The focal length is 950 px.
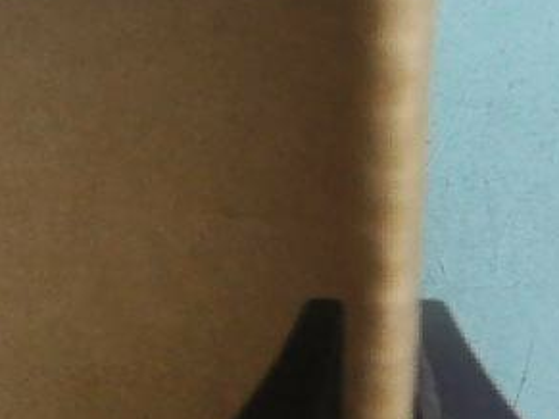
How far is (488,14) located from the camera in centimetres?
42.8

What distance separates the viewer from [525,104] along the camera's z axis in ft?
1.37

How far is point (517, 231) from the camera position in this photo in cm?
40.5

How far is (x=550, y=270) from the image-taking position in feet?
1.31

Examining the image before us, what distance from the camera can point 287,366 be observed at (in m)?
0.10

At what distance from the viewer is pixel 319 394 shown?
0.314 feet

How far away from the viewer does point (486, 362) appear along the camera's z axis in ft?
1.29

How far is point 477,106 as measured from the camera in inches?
16.43

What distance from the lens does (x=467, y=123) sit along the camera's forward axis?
0.42 meters
